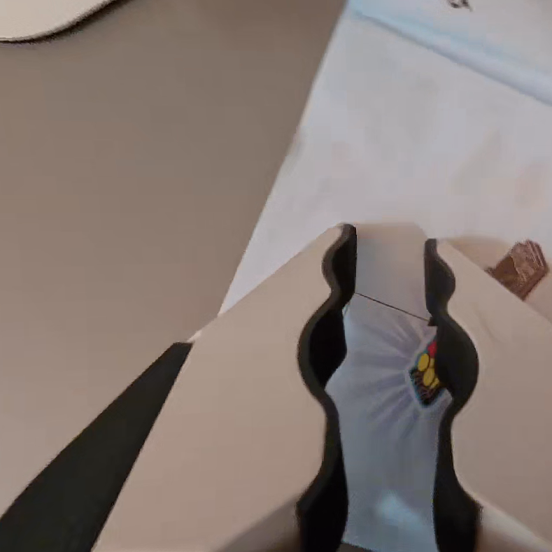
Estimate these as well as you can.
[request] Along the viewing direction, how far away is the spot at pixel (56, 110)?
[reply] 16.6 centimeters
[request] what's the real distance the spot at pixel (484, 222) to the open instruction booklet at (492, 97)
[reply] 3.7 centimeters
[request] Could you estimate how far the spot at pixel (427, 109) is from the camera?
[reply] 15.4 centimeters
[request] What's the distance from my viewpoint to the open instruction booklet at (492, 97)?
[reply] 15.4 centimeters
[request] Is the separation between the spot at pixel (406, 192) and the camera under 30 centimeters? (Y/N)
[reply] Y
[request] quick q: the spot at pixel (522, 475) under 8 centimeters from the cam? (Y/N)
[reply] Y
